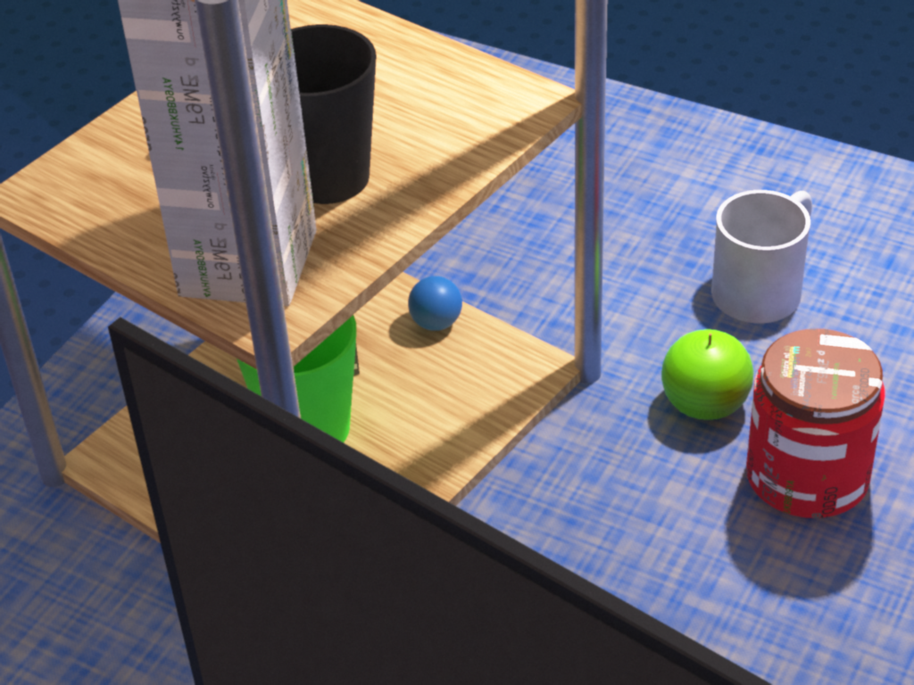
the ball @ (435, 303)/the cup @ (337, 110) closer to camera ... The cup
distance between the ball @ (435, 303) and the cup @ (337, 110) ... 0.33 m
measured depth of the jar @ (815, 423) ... 1.22 m
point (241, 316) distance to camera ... 1.07 m
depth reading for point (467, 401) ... 1.37 m
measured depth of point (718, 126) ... 1.62 m
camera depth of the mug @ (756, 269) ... 1.39 m
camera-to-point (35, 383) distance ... 1.27 m
